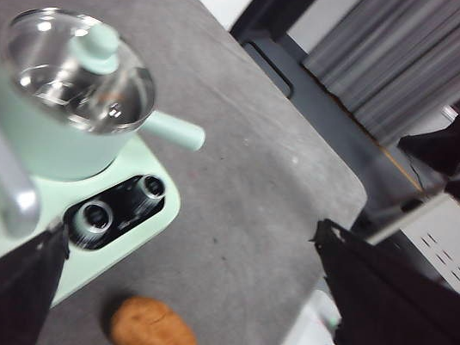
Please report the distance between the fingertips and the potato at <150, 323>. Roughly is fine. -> 31cm
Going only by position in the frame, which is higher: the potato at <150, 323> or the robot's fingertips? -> the robot's fingertips
